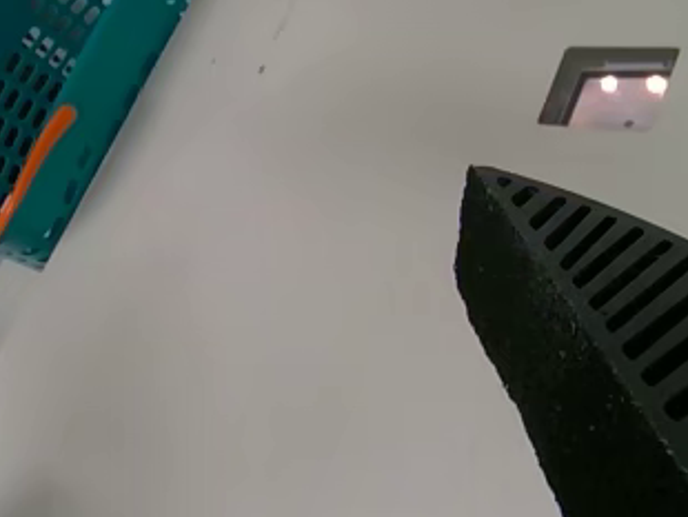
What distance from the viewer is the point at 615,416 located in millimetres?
82

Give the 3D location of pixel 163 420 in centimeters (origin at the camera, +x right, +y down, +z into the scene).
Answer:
(-11.3, 10.1, 54.2)

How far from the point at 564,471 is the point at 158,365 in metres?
0.492

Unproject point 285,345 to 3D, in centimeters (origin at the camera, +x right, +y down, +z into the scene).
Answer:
(-3.5, 5.0, 51.6)

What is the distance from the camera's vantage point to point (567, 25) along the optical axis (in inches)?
20.06

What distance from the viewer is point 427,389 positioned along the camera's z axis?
0.456m

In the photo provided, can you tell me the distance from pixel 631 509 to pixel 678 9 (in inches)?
17.63

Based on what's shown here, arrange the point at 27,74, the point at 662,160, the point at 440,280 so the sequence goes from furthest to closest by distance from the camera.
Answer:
the point at 27,74
the point at 440,280
the point at 662,160

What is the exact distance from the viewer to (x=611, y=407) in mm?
83

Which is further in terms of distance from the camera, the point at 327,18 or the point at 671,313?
the point at 327,18

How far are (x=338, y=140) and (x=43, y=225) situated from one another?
0.271 meters

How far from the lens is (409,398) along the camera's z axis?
0.459m

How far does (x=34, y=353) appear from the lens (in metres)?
0.642

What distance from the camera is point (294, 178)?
0.573 m

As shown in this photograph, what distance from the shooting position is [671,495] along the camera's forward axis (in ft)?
0.244

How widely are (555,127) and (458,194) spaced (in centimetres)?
6.3

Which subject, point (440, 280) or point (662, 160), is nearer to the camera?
point (662, 160)

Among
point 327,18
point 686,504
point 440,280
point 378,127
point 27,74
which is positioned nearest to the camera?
point 686,504

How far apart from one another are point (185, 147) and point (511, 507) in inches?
14.45

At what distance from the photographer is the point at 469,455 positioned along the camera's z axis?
42.8 cm

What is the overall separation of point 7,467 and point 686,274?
1.954 feet

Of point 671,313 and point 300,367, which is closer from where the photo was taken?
point 671,313

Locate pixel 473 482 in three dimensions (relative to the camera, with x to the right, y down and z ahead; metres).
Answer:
(0.059, 0.103, 0.422)
